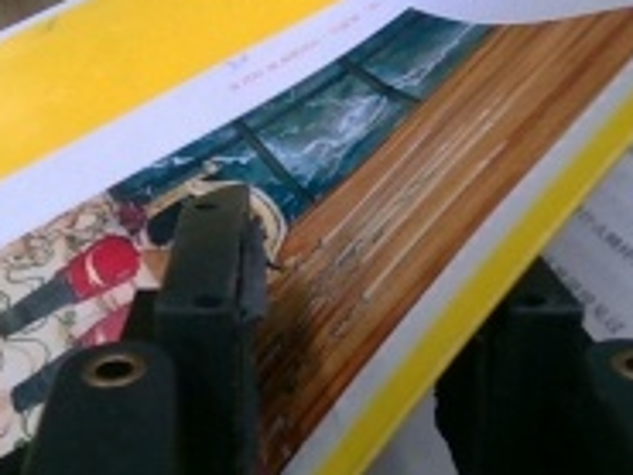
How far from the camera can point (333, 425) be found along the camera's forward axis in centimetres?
9.4

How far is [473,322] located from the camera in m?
0.076

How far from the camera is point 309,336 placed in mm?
107

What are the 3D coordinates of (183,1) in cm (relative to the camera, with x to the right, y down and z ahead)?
(-3.3, -5.8, 17.7)

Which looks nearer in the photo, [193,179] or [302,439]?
[302,439]

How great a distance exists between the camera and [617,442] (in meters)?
0.063

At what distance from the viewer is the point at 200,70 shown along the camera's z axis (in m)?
0.166

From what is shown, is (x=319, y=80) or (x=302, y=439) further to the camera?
(x=319, y=80)

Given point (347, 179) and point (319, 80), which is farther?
point (319, 80)

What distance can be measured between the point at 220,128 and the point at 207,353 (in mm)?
92

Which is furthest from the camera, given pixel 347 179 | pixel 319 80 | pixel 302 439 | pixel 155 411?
pixel 319 80

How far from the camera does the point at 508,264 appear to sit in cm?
7.9

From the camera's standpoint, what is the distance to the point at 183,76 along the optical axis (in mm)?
166

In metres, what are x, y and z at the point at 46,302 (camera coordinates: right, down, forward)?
(-0.052, 0.012, 0.142)

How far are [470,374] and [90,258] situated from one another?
0.288 feet

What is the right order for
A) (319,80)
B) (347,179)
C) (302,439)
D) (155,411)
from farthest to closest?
(319,80)
(347,179)
(302,439)
(155,411)

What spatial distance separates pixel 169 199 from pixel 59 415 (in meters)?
0.092

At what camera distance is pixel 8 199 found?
0.155 meters

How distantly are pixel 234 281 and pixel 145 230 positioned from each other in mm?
75

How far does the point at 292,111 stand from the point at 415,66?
2.7 centimetres

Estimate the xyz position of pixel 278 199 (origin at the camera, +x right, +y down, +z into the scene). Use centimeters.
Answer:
(-0.7, -0.7, 14.5)

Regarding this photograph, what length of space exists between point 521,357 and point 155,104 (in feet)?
0.364

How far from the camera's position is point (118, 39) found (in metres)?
0.174
